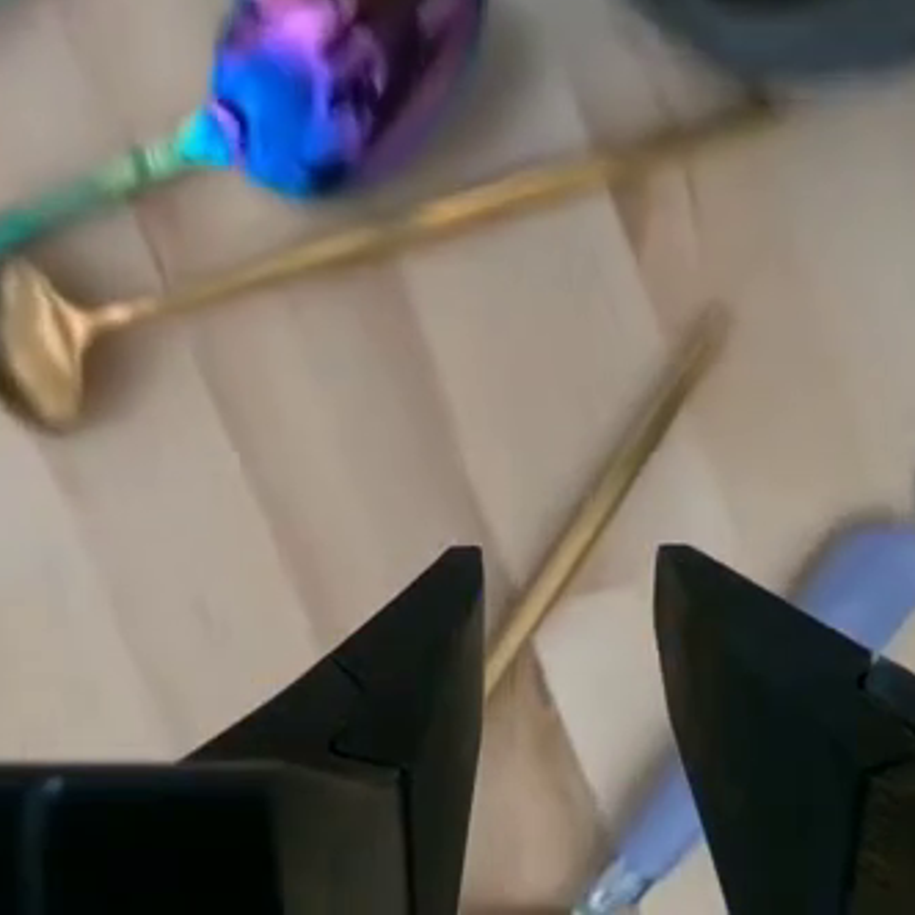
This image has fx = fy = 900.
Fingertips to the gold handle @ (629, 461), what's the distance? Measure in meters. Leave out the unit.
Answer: 0.063
